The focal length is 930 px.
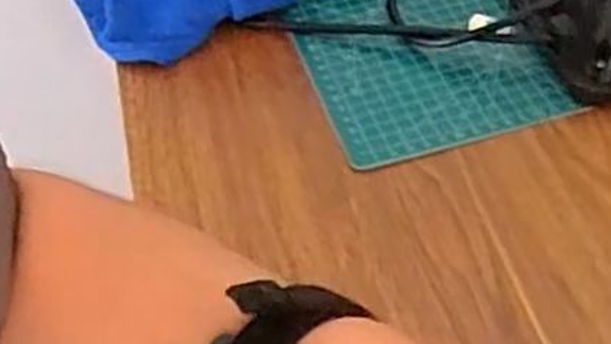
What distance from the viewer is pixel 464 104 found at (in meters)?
0.536

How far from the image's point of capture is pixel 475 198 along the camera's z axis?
487 millimetres

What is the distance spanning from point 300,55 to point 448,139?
11.9 centimetres

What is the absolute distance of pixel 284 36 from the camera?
1.945ft

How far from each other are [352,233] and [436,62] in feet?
0.456

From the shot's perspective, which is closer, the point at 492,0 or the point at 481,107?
the point at 481,107

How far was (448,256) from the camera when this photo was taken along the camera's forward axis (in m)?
0.463

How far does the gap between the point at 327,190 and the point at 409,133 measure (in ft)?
0.193

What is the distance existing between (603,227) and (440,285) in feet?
0.307

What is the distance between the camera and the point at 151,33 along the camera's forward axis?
0.597 meters

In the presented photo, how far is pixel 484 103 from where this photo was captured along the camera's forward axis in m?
0.538

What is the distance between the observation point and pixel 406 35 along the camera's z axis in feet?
1.867

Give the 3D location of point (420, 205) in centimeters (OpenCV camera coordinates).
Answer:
(6.1, 1.8, 48.7)

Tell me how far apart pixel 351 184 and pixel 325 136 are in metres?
0.038

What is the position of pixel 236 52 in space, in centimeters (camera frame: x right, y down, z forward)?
(-4.3, -7.6, 58.7)

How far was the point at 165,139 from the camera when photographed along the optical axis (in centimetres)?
54.1

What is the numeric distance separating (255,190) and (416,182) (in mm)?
89

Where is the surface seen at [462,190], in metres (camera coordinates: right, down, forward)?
(0.084, 0.010, 0.492)

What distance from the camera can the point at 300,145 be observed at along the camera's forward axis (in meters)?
0.525
